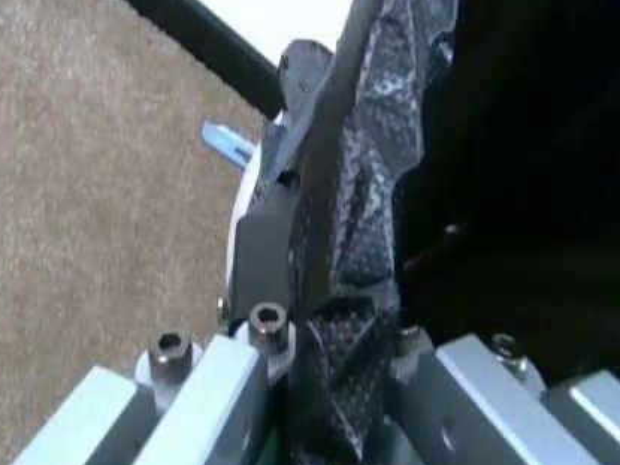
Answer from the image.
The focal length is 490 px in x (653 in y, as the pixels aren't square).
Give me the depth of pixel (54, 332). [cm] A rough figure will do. 37 cm from the camera.
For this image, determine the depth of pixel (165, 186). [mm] It's roughly 463 mm from the lens.
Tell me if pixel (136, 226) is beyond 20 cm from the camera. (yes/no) Yes.
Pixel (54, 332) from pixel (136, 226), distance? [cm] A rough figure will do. They're about 10 cm apart.
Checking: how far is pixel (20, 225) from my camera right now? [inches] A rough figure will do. Somewhere near 15 in.
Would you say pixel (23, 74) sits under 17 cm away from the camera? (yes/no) No.
